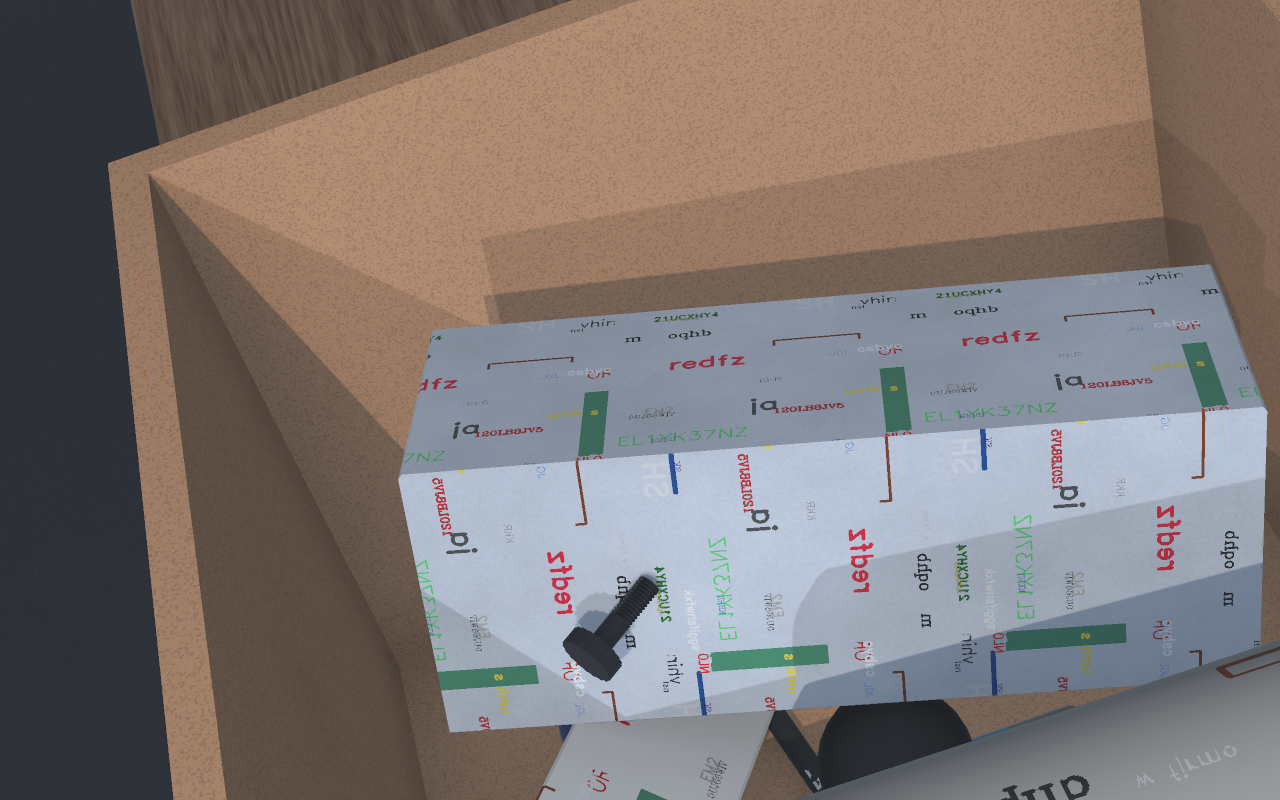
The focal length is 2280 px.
| camera range to the bolt at <609, 633> | 54.0 centimeters |
| true distance pixel <1013, 275> to the bolt at <609, 633> | 23.3 centimeters |
| relative depth pixel <258, 69> wrt pixel <1013, 275> | 33.2 centimeters |
| depth at the box at <840, 498> | 53.7 centimeters |
| pixel <688, 674> distance from viewpoint | 56.5 centimeters |
| pixel <1167, 341> depth (from camera) | 55.0 centimeters |
| pixel <839, 651> depth value | 56.0 centimeters |
